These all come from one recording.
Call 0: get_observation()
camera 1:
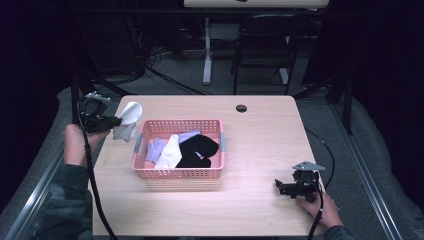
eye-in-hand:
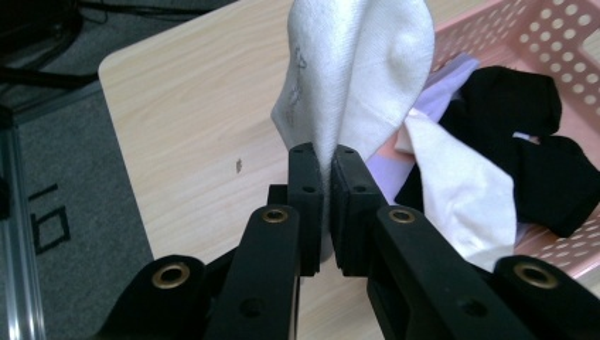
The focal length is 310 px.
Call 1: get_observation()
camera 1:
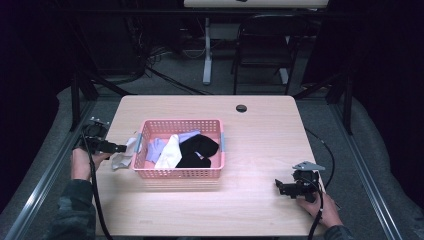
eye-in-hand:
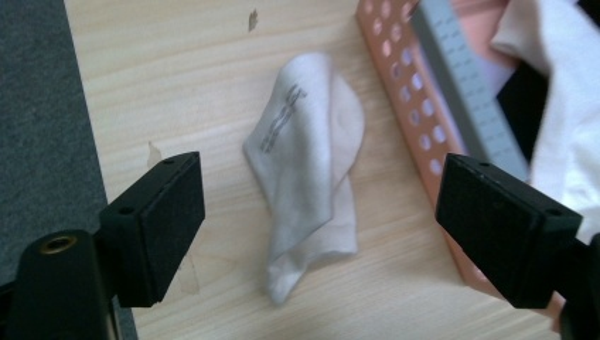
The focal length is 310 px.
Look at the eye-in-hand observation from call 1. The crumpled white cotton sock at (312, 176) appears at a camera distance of 13.3 centimeters.
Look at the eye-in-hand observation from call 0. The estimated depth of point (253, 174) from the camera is 32.0 centimeters.
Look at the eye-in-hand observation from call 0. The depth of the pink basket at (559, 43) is 30.4 centimeters.
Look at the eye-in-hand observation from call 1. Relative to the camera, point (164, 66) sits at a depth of 19.2 centimeters.
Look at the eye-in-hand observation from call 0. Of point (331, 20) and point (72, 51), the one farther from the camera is point (72, 51).
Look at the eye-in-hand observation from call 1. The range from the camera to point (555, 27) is 17.4 centimeters.
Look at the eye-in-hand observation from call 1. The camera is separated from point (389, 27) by 17.1 centimeters.
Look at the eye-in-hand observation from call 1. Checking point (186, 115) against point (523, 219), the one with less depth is point (523, 219).
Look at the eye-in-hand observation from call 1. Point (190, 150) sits 18.3 centimeters from the camera.
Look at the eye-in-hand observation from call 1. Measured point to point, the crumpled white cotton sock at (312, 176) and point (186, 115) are 9.9 centimeters apart.
